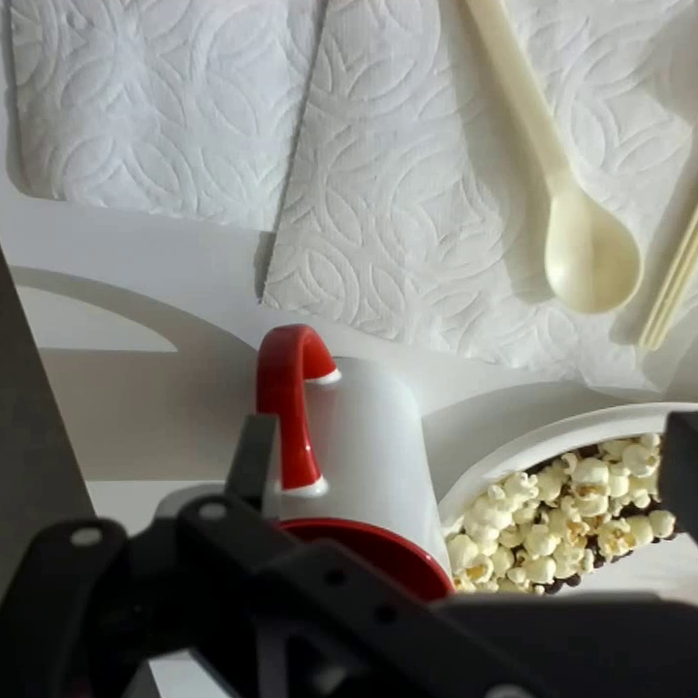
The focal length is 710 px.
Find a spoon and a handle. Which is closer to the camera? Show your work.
Spoon: at (591, 253), depth ≈ 27.5 cm
Handle: at (294, 357), depth ≈ 22.6 cm
Depths: 22.6 < 27.5
Closer: handle
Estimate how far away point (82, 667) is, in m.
0.085
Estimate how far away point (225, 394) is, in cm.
32.7
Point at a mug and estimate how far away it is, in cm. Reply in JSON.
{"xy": [359, 502], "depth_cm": 22.7}
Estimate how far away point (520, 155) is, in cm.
26.0
